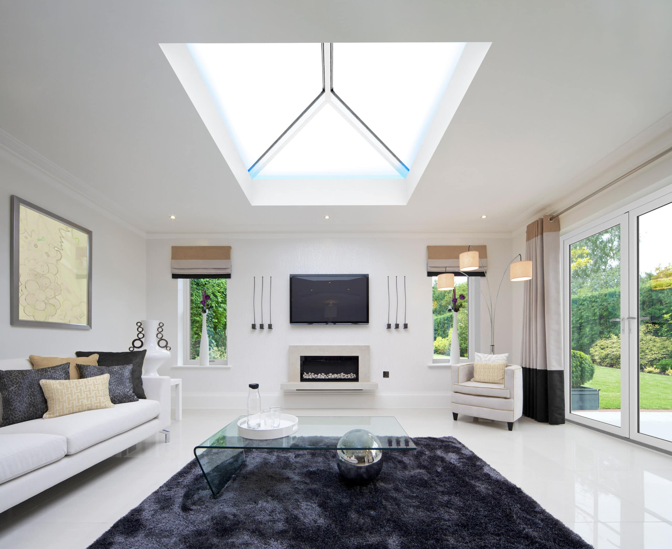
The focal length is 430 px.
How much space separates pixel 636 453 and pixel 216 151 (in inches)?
165

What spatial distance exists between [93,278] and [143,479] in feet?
8.12

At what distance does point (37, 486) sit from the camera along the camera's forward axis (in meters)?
2.29

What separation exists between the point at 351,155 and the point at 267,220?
1.49 meters

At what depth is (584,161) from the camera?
11.9 feet

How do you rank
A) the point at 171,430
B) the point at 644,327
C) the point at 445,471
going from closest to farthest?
the point at 445,471 < the point at 644,327 < the point at 171,430

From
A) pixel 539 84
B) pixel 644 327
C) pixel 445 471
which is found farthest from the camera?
pixel 644 327

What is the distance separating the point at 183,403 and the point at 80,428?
10.7ft

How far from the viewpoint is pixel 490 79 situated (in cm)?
248

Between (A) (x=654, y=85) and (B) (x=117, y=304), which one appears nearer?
(A) (x=654, y=85)

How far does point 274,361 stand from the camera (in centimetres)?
588

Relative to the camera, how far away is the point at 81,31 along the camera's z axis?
81.3 inches

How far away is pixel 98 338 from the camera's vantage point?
4668mm

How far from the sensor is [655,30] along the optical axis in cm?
209

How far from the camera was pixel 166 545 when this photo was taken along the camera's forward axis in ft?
6.54

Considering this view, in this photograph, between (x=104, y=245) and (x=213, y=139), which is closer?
(x=213, y=139)

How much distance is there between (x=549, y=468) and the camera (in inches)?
124

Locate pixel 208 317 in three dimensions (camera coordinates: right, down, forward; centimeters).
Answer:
(-182, 60, 610)

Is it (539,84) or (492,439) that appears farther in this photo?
(492,439)

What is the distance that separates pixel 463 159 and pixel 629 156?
4.39 ft

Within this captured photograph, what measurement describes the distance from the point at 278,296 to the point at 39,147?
3315 millimetres

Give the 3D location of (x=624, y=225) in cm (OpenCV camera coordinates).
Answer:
(263, -44, 391)

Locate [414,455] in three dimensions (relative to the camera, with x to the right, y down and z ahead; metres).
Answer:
(0.63, 1.46, 3.45)
